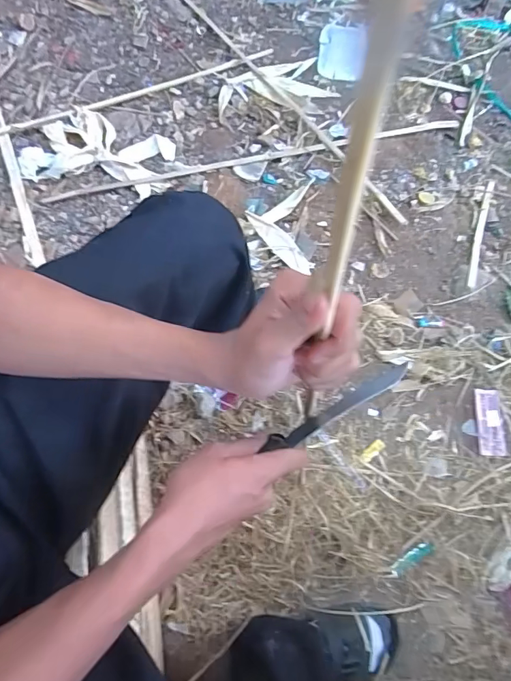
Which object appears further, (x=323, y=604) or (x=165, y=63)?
(x=165, y=63)

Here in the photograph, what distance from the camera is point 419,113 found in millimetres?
1075

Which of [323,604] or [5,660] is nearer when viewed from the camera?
[5,660]

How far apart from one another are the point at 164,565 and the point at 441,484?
640mm

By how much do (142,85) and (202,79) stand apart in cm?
15.4

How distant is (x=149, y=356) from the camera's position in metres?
0.312

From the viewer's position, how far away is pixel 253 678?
512mm

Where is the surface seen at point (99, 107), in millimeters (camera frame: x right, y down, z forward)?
(-382, -568, 1070)

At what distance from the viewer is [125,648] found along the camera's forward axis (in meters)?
0.360

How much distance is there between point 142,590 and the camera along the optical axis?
11.76 inches

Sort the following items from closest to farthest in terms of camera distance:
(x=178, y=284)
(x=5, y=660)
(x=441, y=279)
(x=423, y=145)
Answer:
1. (x=5, y=660)
2. (x=178, y=284)
3. (x=441, y=279)
4. (x=423, y=145)

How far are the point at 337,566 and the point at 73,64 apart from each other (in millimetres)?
1305

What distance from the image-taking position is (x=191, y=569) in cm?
71.2

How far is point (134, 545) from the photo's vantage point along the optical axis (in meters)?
0.311

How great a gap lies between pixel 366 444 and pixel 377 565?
0.204 meters

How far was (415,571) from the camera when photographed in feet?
2.422

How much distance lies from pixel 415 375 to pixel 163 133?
0.796 meters

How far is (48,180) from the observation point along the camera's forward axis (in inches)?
38.91

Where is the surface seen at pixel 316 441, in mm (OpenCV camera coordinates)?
(111, 185, 797)

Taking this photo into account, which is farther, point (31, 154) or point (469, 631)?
point (31, 154)

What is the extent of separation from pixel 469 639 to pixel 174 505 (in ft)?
2.184

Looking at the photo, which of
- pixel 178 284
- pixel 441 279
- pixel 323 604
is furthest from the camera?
pixel 441 279

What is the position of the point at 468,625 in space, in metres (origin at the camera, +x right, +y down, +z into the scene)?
(0.350, 0.470, 0.713)
